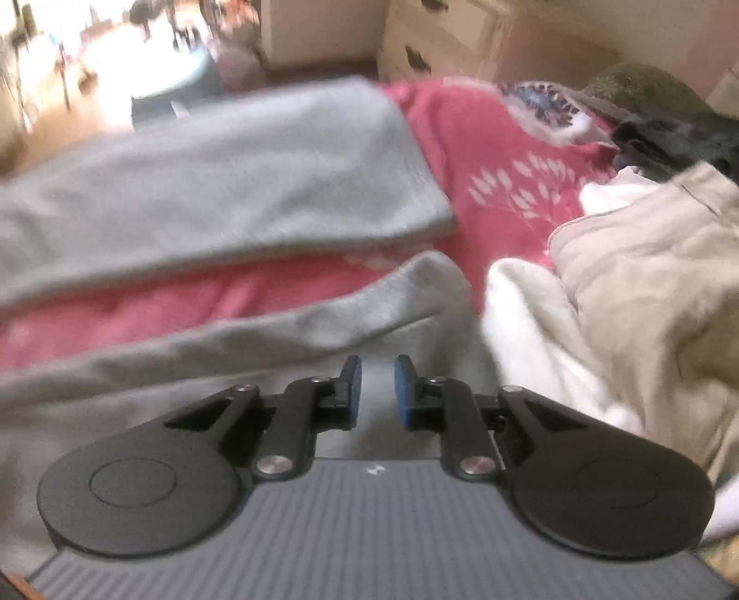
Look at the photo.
The red cover @ (485, 153) is how far from the camera? A rough figure will do. Tell me briefly.
=> That's 10 in.
The surface at (623, 463) is how far from the camera? A rough figure will do. Tell me briefly.
=> That's 2 in.
The surface at (184, 185) is how far from the camera? A rough figure will do. Tell me briefly.
=> That's 8 in.
The surface at (397, 55) is how far from the camera? A rough figure will do. Tell me briefly.
=> That's 29 in.
The surface at (409, 316) is how far from the camera? A rough figure will do. Tell me briefly.
=> That's 7 in.
The surface at (445, 159) is how far from the camera? A rough figure will do. Tell me briefly.
=> That's 10 in.
